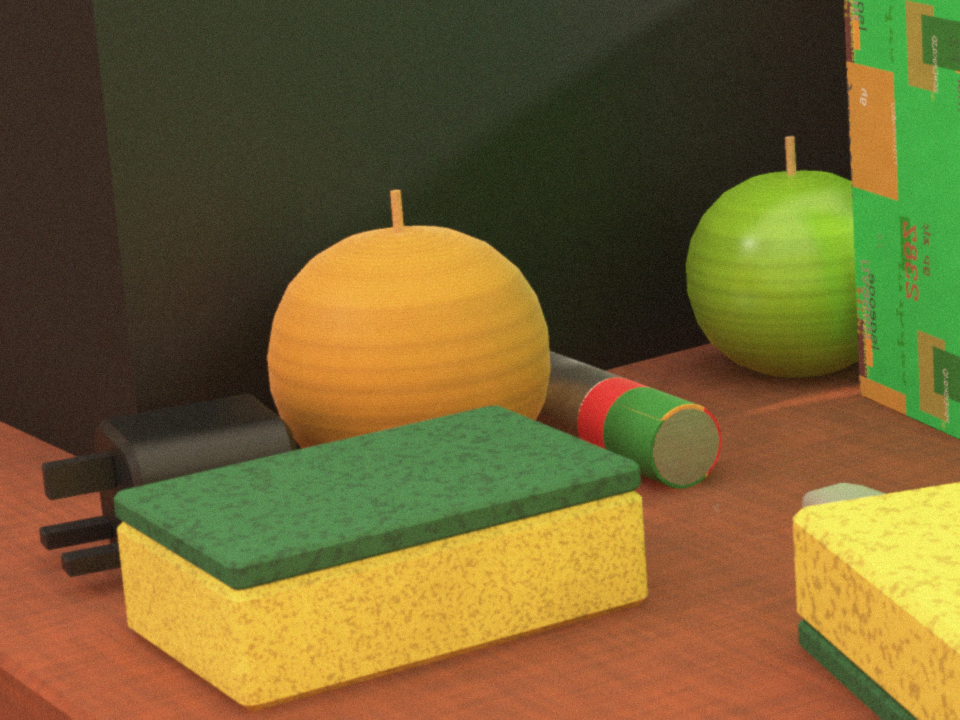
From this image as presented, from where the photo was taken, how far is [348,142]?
74.4cm

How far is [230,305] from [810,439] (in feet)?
0.497

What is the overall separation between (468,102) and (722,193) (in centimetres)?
9.3

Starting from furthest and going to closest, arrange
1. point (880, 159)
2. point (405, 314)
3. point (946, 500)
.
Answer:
point (880, 159) → point (405, 314) → point (946, 500)

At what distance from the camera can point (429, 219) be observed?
2.500ft

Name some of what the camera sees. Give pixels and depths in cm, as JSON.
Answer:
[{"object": "sponge", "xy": [380, 552], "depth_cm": 58.2}]

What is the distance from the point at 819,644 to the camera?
1.886 ft

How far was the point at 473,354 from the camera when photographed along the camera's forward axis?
677 millimetres

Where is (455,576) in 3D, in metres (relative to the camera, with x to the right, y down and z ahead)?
(-0.005, 0.045, 0.592)

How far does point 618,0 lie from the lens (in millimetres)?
784

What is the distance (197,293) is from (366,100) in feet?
0.224

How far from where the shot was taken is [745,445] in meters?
0.726

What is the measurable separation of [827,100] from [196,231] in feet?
0.683

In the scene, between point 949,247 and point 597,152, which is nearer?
point 949,247

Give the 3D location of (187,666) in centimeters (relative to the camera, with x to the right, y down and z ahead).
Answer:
(-6.1, 6.4, 59.8)

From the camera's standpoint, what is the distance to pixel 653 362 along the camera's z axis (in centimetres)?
80.8

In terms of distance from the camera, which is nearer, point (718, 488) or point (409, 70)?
point (718, 488)

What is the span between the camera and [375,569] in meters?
0.582
